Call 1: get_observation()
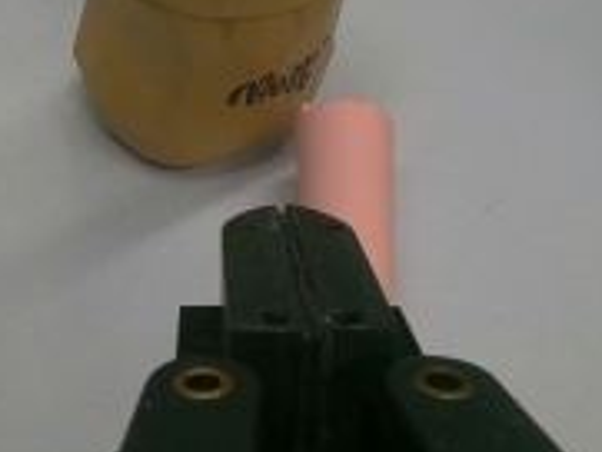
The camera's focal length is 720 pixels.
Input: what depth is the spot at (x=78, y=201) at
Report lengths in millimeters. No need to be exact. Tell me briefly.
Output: Approximately 218 mm.
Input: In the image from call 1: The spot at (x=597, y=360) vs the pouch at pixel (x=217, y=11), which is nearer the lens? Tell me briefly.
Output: I'd say the pouch at pixel (x=217, y=11).
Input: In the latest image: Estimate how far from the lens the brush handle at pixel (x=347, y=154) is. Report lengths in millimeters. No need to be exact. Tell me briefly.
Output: Estimated at 207 mm.
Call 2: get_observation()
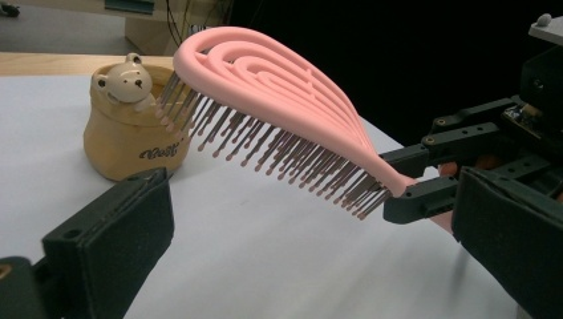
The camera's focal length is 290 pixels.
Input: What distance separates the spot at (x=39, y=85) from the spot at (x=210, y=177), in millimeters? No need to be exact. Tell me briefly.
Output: Estimated: 204 mm.
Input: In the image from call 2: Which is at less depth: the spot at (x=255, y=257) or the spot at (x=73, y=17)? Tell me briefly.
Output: The spot at (x=255, y=257) is the nearer one.
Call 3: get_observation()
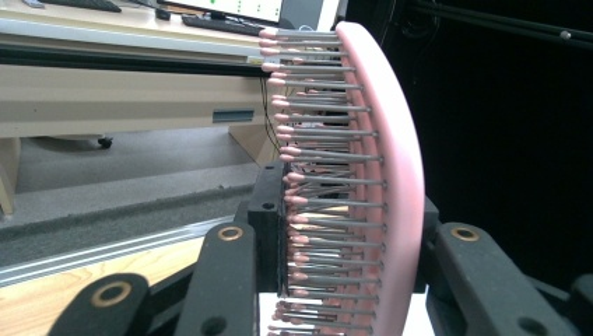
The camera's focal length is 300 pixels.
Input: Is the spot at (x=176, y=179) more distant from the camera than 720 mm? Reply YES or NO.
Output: YES
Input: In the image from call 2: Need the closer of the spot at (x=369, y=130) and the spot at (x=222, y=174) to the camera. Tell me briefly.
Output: That's the spot at (x=222, y=174).
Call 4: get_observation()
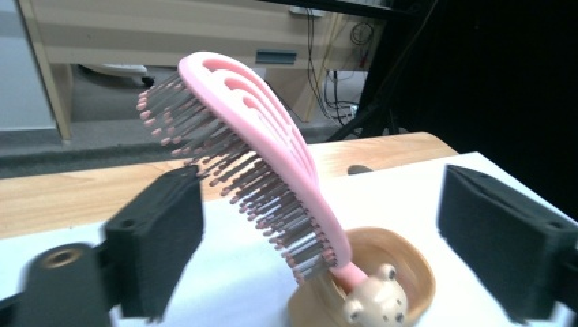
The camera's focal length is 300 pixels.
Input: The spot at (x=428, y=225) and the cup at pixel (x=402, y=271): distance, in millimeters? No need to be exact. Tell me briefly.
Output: ~160 mm
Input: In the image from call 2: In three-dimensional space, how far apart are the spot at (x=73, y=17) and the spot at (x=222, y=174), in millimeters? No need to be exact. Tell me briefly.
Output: Roughly 2186 mm in a straight line.
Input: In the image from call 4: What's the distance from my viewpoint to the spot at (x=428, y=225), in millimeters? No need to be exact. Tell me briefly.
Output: Estimated at 348 mm.
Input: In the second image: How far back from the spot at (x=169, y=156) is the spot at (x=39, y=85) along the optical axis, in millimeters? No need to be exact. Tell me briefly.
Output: Just about 49 mm.
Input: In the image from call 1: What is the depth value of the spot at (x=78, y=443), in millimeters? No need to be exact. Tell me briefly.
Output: Approximately 174 mm.
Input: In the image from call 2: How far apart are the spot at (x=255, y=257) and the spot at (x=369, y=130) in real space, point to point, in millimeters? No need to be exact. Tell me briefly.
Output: About 370 mm, straight-line.
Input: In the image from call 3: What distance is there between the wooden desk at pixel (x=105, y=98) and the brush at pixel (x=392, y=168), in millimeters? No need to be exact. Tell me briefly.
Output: I get 1359 mm.
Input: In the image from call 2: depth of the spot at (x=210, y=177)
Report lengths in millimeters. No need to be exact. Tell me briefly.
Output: Somewhere near 287 mm.
